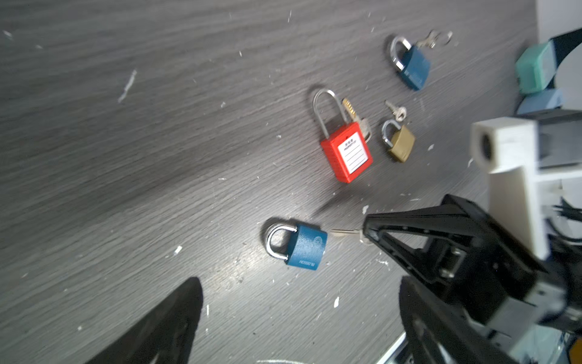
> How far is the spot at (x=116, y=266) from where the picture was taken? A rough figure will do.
15 centimetres.
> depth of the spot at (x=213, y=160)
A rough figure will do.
17 centimetres.
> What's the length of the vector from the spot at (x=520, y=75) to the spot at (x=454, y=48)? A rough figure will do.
20 centimetres.
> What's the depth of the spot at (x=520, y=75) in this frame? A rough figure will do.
37 centimetres.
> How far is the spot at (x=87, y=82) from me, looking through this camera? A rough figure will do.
13 centimetres.
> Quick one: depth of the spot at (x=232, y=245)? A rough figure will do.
18 centimetres.
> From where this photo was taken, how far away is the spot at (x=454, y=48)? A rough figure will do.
29 centimetres.
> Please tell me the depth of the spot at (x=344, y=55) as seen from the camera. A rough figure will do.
21 centimetres.
